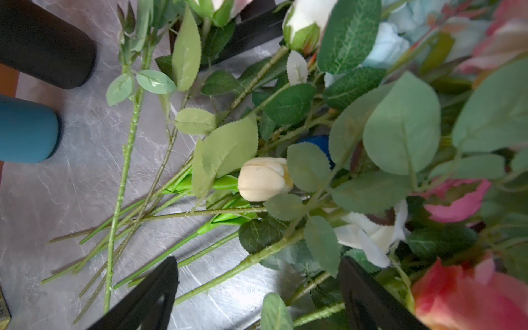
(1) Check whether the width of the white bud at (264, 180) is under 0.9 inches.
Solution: Nope.
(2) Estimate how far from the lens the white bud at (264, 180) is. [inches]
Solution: 5.5
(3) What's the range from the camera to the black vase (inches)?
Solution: 10.3
